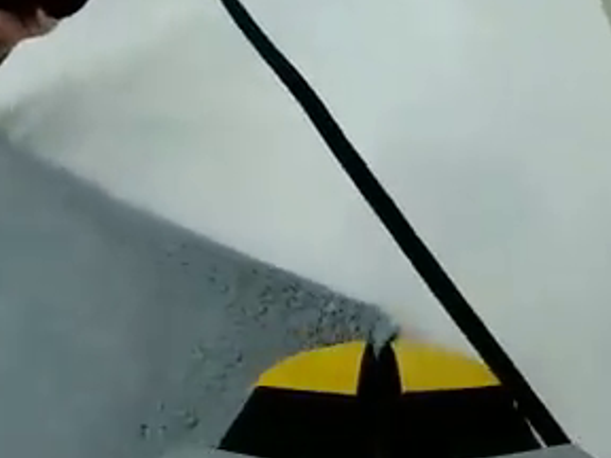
### Can you tell how far the surface at (278, 155) is from the camera?
roughly 20.8 cm

### Can you tell how far the surface at (302, 34) is from the camera?
roughly 29.0 cm

### Can you tell how far the surface at (338, 249) is from the camera?
roughly 17.1 cm

### Can you tell how far the surface at (321, 71) is from the camera?
roughly 25.6 cm

### Can you tell how far the surface at (109, 32) is from the camera?
roughly 32.7 cm

### Can you tell how far the surface at (525, 196) is from the camera?
roughly 17.8 cm

### I'd like the distance from the camera to the surface at (592, 425).
roughly 11.1 cm

### What's the length of the vector from the surface at (592, 425) to the surface at (278, 155)?
roughly 17.0 cm

